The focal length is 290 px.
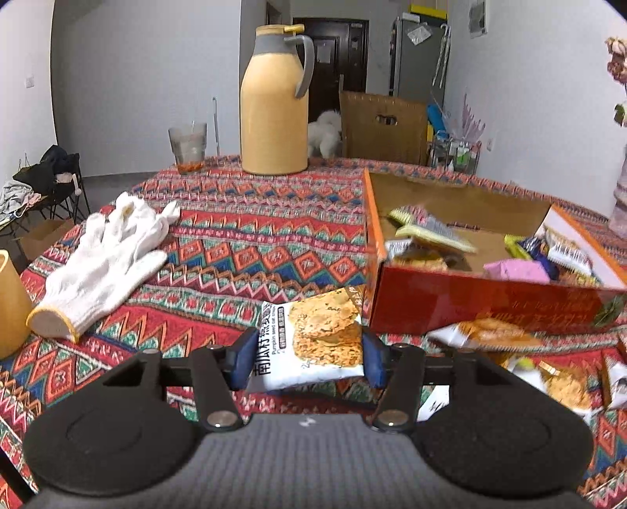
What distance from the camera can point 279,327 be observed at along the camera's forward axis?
14.6 centimetres

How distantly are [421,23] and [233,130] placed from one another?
7.253 ft

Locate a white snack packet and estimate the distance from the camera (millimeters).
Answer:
(313, 340), 137 millimeters

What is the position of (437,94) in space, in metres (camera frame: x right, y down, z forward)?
(1.314, -1.708, 2.438)

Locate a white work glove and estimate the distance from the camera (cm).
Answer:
[105,266], 26.6 cm

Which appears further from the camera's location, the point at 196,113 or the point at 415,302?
the point at 196,113

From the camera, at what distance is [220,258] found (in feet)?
1.02

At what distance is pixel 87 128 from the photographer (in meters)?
2.49

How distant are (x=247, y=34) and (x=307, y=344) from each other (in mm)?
3011

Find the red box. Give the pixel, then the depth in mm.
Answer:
[470, 305], 199 mm

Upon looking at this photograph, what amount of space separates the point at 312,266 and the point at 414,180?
0.638ft

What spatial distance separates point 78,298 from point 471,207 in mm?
498

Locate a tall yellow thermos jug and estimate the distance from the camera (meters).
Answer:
[274,102], 0.479 meters

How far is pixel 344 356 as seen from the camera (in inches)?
5.12

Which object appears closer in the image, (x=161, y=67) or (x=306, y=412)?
(x=306, y=412)

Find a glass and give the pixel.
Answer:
[188,147]

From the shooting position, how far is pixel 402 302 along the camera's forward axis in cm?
20.5

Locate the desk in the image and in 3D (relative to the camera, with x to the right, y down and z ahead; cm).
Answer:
(243, 219), at (-9.0, -5.8, 39.1)

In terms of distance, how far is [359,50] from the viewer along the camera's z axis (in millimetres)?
3626

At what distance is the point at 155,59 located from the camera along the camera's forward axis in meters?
2.08

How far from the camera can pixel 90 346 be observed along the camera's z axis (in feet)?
0.62

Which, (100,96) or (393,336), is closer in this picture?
(393,336)

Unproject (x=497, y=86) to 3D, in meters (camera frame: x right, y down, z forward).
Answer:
(1.238, -1.151, 1.370)
